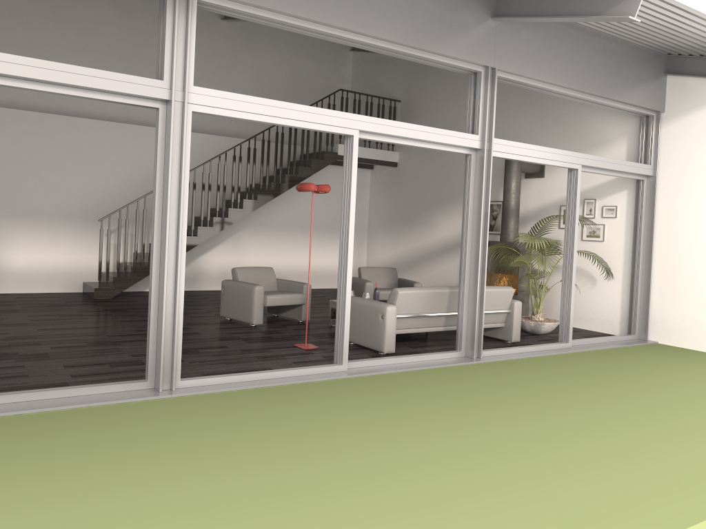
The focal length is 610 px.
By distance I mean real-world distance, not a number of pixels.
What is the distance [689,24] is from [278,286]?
232 inches

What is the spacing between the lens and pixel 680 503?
10.2ft

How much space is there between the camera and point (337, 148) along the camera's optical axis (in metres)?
12.2

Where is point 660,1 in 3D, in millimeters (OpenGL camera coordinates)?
(2677, 2092, -5324)

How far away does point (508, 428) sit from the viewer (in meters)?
4.19

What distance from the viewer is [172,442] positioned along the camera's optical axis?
3.63m

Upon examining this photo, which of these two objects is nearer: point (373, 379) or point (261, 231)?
point (373, 379)

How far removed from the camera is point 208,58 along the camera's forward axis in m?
12.7

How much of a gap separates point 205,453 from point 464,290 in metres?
3.66

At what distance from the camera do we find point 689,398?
5.26 metres

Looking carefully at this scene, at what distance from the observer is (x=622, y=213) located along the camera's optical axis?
8596mm

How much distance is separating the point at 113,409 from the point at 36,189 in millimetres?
7235

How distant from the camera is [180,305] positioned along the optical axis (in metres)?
4.71

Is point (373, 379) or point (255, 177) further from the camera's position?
point (255, 177)

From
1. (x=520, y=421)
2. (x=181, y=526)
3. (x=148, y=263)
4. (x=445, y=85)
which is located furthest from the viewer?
(x=445, y=85)

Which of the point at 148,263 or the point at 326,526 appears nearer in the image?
the point at 326,526

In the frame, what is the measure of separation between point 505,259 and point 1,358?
21.4 ft

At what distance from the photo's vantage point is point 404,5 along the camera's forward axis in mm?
5689

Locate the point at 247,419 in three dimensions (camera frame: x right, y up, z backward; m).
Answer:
(-0.71, -1.21, -4.13)

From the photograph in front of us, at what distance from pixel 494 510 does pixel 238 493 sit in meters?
1.24

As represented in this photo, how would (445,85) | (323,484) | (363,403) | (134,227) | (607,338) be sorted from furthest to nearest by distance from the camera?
(445,85) > (134,227) > (607,338) > (363,403) > (323,484)

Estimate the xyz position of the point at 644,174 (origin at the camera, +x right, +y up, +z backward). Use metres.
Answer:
(3.83, 0.87, -8.03)

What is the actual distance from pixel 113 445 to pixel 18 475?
54 cm
